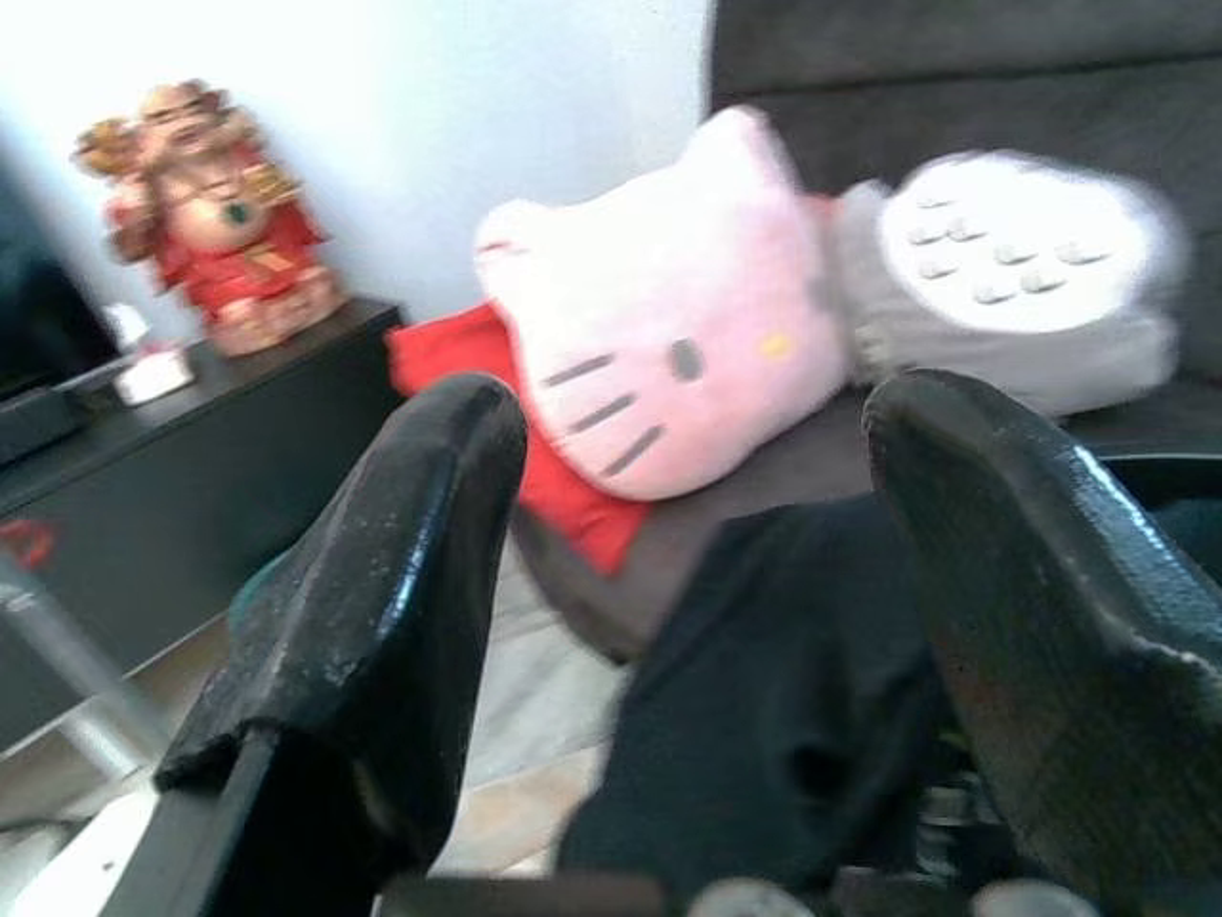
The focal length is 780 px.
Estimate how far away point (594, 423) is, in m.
0.745
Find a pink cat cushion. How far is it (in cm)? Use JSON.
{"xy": [676, 339], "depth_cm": 74.6}
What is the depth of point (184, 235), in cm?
127.5
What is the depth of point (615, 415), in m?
0.741
